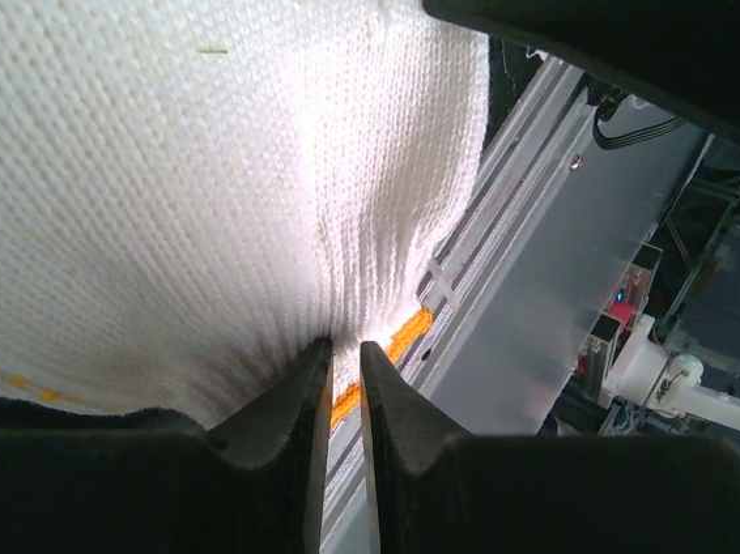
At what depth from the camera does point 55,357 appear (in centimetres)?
8.1

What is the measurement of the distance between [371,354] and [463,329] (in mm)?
154

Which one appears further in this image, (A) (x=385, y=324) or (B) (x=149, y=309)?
(A) (x=385, y=324)

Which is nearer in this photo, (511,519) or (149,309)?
(511,519)

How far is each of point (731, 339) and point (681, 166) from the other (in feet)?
9.02

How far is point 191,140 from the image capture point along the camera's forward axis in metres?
0.08

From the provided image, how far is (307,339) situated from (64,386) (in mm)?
56

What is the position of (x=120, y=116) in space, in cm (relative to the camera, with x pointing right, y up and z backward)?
(-3.5, 2.2, -7.0)

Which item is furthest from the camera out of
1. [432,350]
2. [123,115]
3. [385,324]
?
[432,350]

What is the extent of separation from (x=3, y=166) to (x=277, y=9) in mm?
52

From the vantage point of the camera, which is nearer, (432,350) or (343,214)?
(343,214)

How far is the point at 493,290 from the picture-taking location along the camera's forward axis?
28.3 centimetres

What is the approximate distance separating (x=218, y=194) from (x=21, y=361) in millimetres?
42

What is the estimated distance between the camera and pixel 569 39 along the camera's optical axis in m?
0.10

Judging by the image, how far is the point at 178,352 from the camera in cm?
9.8

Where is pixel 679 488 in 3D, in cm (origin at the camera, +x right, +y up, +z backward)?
(1.9, -1.3, -3.2)

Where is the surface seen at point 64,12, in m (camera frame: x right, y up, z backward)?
(-0.037, 0.032, -0.061)

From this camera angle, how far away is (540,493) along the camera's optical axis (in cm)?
3.2

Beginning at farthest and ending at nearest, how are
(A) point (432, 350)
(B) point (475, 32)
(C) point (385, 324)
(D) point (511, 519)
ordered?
(A) point (432, 350)
(C) point (385, 324)
(B) point (475, 32)
(D) point (511, 519)

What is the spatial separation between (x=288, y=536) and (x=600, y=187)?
37.1cm

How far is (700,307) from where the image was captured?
9.744ft

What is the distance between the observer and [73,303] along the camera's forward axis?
7.8 centimetres

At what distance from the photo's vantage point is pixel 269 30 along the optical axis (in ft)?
0.29
